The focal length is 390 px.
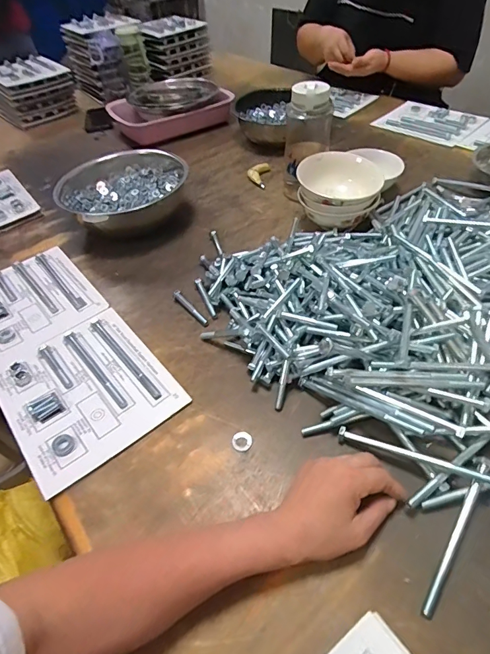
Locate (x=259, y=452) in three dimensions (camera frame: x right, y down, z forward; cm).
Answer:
(1.7, 14.4, 44.9)

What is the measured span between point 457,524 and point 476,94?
2246 millimetres

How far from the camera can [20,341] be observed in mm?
581

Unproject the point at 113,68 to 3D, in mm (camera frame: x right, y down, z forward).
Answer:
(-450, -883, 1336)

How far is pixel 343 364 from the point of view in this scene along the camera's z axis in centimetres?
48.9

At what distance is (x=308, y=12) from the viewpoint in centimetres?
138.9

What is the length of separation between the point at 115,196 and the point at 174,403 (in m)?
0.547

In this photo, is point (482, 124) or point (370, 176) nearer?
point (370, 176)

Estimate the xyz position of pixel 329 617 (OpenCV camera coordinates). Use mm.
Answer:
(75, 258, 347)

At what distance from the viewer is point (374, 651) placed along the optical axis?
318 mm

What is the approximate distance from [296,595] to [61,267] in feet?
2.073

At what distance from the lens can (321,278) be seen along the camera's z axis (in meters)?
0.561

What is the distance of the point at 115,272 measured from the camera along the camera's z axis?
0.698m

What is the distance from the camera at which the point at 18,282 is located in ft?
2.256

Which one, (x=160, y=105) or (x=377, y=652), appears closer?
(x=377, y=652)

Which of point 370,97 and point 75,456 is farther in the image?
point 370,97

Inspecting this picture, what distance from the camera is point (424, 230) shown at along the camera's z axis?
66.1 cm

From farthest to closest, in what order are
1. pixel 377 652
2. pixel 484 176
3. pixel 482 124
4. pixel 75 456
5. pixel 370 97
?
pixel 370 97 > pixel 482 124 > pixel 484 176 > pixel 75 456 > pixel 377 652

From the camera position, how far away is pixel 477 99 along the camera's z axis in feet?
6.311

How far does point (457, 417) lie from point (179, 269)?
1.559 feet

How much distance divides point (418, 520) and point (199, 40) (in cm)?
175.3

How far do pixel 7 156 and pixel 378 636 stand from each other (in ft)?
4.331

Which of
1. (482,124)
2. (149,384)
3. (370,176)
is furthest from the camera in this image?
(482,124)
